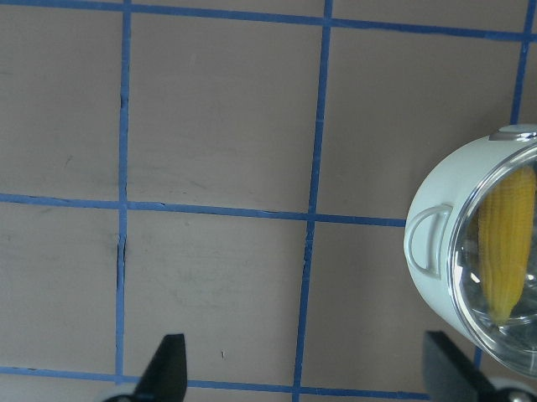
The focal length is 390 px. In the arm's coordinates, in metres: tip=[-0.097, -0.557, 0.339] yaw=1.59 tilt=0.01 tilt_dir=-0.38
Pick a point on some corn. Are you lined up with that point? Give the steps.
Corn: at (506, 209)
Where the gripper would land: (281, 217)
Error right in the image ≈ 0.231 m
Error up in the image ≈ 0.020 m
Image right, in the arm's axes = (cos(yaw), sin(yaw)) = (cos(1.59), sin(1.59)) = (-0.019, 1.000)
Image up, in the arm's axes = (-sin(yaw), cos(yaw)) = (-1.000, -0.019)
Move = error right × image right + error up × image up = 0.231 × (-0.019, 1.000) + 0.020 × (-1.000, -0.019) = (-0.024, 0.231) m
Target = tip + move = (-0.097, -0.557) + (-0.024, 0.231) = (-0.121, -0.326) m
Distance to move = √((-0.024)² + 0.231²) = 0.232 m
Lined up (within 0.02 m)? 0.232 ≥ 0.02, so no
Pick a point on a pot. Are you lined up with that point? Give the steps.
Pot: at (445, 234)
Where the gripper would land: (281, 217)
Error right in the image ≈ 0.154 m
Error up in the image ≈ 0.001 m
Image right, in the arm's axes = (cos(yaw), sin(yaw)) = (cos(1.59), sin(1.59)) = (-0.019, 1.000)
Image up, in the arm's axes = (-sin(yaw), cos(yaw)) = (-1.000, -0.019)
Move = error right × image right + error up × image up = 0.154 × (-0.019, 1.000) + 0.001 × (-1.000, -0.019) = (-0.004, 0.154) m
Target = tip + move = (-0.097, -0.557) + (-0.004, 0.154) = (-0.101, -0.403) m
Distance to move = √((-0.004)² + 0.154²) = 0.154 m
Lined up (within 0.02 m)? 0.154 ≥ 0.02, so no
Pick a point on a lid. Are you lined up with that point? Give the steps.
Lid: at (492, 242)
Where the gripper would land: (281, 217)
Error right in the image ≈ 0.226 m
Error up in the image ≈ -0.017 m
Image right, in the arm's axes = (cos(yaw), sin(yaw)) = (cos(1.59), sin(1.59)) = (-0.019, 1.000)
Image up, in the arm's axes = (-sin(yaw), cos(yaw)) = (-1.000, -0.019)
Move = error right × image right + error up × image up = 0.226 × (-0.019, 1.000) + (-0.017) × (-1.000, -0.019) = (0.013, 0.226) m
Target = tip + move = (-0.097, -0.557) + (0.013, 0.226) = (-0.084, -0.331) m
Distance to move = √(0.013² + 0.226²) = 0.226 m
Lined up (within 0.02 m)? 0.226 ≥ 0.02, so no
